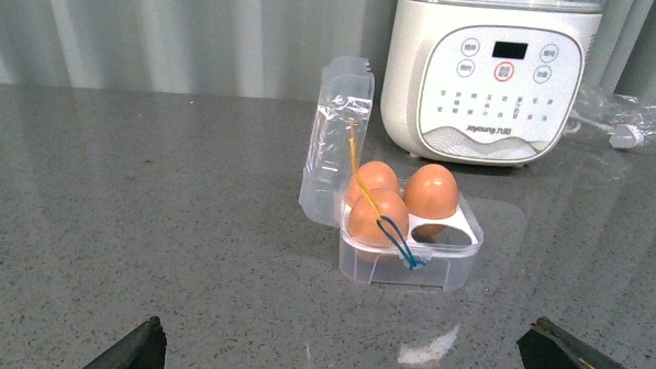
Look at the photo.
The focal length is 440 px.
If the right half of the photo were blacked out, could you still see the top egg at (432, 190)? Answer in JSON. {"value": "no"}
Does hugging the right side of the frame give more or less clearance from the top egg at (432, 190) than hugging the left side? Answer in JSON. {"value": "less"}
